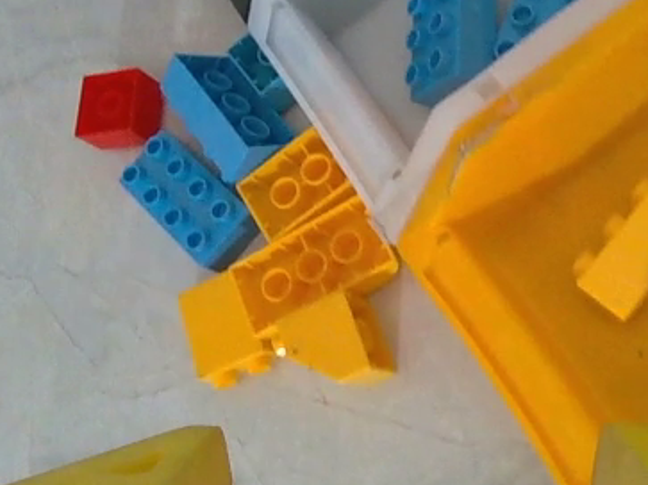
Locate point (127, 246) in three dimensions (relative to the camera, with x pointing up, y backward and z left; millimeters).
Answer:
(-1, -340, 91)

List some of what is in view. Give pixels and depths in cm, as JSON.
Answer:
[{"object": "white bin", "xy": [345, 97], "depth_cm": 26.2}, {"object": "yellow bin", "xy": [541, 435], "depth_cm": 21.9}, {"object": "loose red brick", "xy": [116, 106], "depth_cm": 33.4}]

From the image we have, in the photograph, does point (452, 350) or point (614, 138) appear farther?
point (452, 350)

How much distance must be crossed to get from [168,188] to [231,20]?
95 millimetres

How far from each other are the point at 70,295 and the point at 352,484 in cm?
16.4

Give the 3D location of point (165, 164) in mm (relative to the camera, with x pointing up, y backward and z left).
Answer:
(35, -319, 70)

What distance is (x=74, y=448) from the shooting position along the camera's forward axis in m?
0.326

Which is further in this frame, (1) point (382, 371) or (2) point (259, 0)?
(2) point (259, 0)

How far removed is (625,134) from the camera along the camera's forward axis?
25.2cm

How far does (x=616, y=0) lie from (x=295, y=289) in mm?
157

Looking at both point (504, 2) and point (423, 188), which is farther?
point (504, 2)

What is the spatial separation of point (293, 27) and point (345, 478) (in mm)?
177

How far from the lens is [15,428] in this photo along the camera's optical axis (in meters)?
0.340

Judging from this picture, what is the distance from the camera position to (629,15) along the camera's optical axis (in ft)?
0.629

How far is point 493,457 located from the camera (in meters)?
0.255

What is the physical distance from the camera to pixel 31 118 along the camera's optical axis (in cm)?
38.4

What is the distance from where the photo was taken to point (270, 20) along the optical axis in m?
0.285

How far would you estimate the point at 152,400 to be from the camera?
1.037 feet
